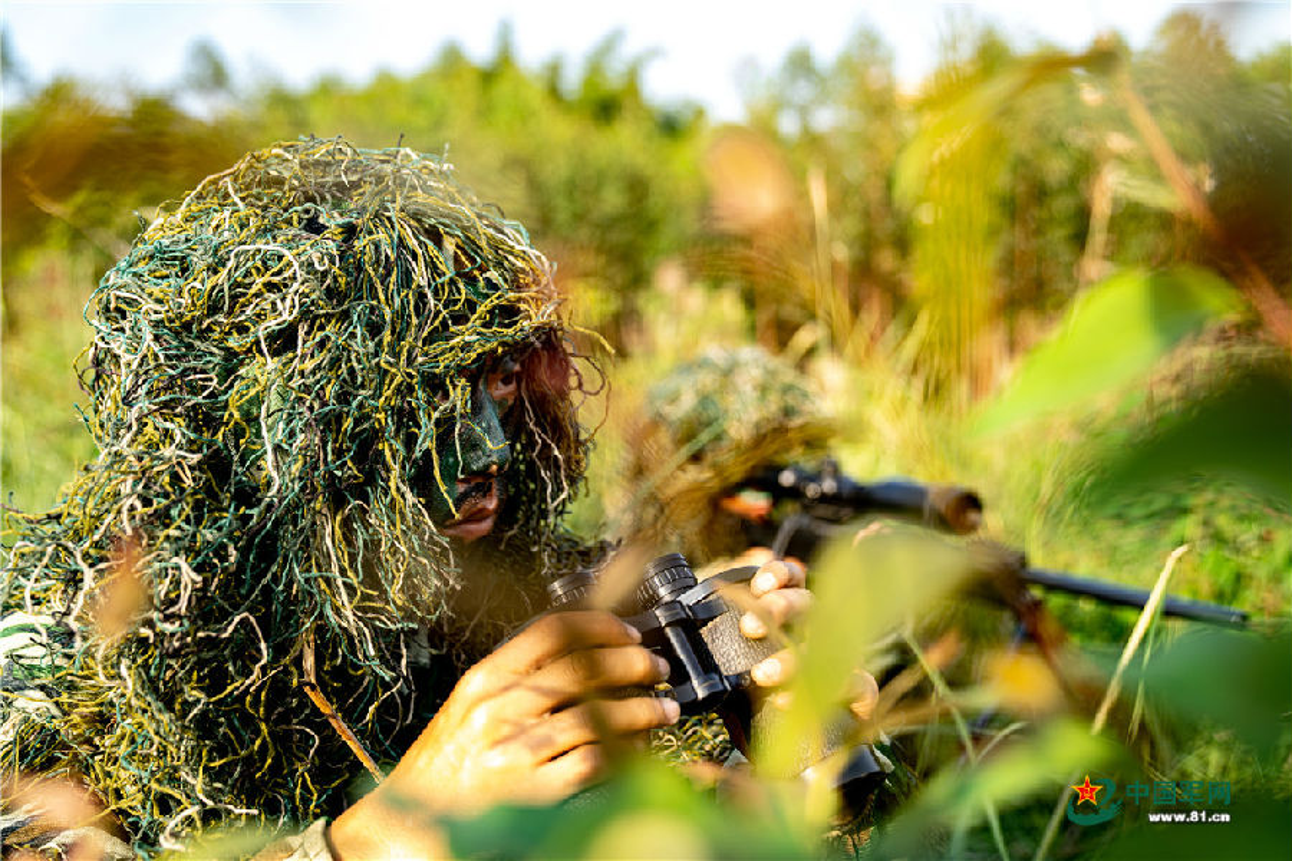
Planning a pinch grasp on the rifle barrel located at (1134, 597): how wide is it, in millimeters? 23
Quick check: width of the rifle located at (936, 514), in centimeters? 5.9
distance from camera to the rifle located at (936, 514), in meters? 1.751
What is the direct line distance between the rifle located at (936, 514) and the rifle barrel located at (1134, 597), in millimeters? 275
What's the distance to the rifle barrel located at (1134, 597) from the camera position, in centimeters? 160.7
